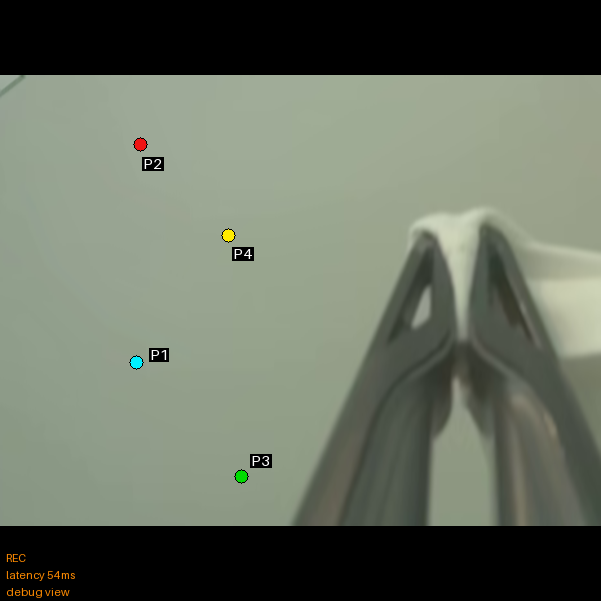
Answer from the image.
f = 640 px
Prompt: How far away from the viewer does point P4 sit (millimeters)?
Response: 538 millimetres

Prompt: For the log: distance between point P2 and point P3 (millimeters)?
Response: 288 millimetres

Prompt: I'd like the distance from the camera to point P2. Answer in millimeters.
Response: 565 millimetres

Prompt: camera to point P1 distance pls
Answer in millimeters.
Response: 563 millimetres

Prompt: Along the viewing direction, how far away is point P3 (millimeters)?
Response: 534 millimetres

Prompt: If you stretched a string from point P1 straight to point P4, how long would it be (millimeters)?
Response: 127 millimetres

